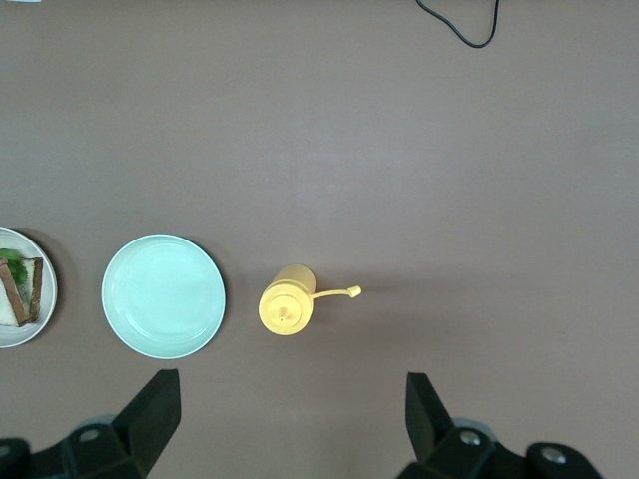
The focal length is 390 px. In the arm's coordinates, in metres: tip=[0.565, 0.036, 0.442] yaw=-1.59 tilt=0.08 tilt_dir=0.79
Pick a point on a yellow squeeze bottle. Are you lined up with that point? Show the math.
Yellow squeeze bottle: at (287, 298)
Going straight down, the gripper lands at: (329, 263)
Offset right in the picture ≈ -0.043 m
Offset up in the picture ≈ -0.021 m
Picture right, in the arm's axes = (cos(yaw), sin(yaw)) = (cos(-1.59), sin(-1.59)) = (-0.019, -1.000)
Picture up, in the arm's axes = (-sin(yaw), cos(yaw)) = (1.000, -0.019)
Move = offset right × picture right + offset up × picture up = -0.043 × (-0.019, -1.000) + (-0.021) × (1.000, -0.019) = (-0.020, 0.043) m
New position = tip + move = (0.565, 0.036) + (-0.020, 0.043) = (0.545, 0.079) m
Distance to move = √((-0.020)² + 0.043²) = 0.047 m
Lined up (within 0.02 m)? 0.047 ≥ 0.02, so no
